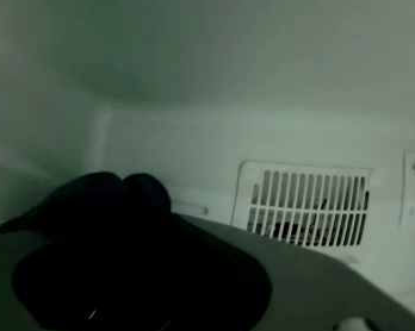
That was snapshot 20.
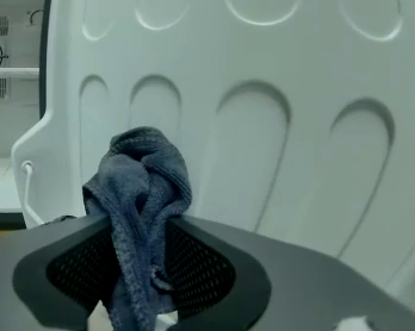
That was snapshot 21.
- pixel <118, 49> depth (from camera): 9.9 cm
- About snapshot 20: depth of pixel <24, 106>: 6.3 cm
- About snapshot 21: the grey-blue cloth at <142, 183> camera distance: 9.4 cm
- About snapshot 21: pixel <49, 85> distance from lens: 10.4 cm
